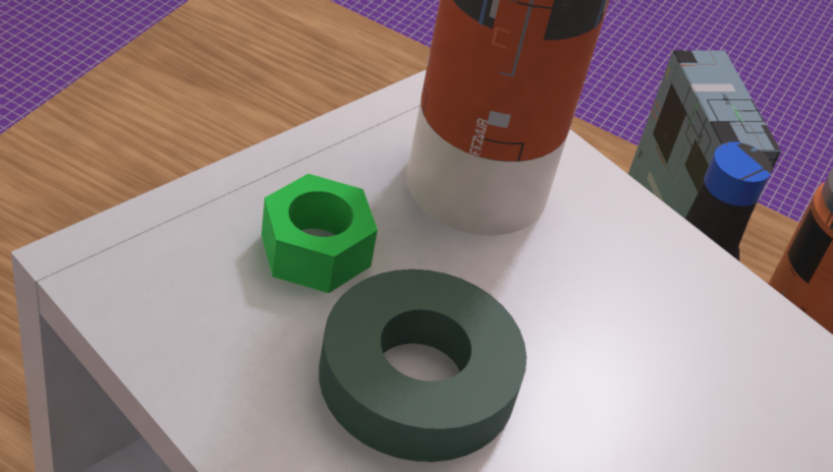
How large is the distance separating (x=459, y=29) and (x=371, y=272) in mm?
99

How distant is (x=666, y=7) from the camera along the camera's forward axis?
269.7cm

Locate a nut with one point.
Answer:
(322, 213)

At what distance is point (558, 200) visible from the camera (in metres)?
0.53

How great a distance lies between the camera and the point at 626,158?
3.270 feet

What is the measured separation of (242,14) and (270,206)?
617mm

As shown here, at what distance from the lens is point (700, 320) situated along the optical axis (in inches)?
19.32

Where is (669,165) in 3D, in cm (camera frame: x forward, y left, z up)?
(79.0, -15.8, 4.4)

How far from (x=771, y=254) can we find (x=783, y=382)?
48.8 centimetres

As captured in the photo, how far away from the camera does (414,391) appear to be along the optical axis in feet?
1.38

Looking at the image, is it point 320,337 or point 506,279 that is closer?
point 320,337

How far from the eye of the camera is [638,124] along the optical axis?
7.867ft

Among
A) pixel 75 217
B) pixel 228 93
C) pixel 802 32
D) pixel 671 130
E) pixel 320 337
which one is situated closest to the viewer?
pixel 320 337

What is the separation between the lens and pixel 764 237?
95.6 centimetres

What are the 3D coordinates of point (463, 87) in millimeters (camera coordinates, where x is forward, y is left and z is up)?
(461, -17, 54)

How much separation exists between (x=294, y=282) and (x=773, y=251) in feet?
1.87

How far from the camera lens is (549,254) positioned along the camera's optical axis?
504 millimetres

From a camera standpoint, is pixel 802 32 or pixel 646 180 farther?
pixel 802 32
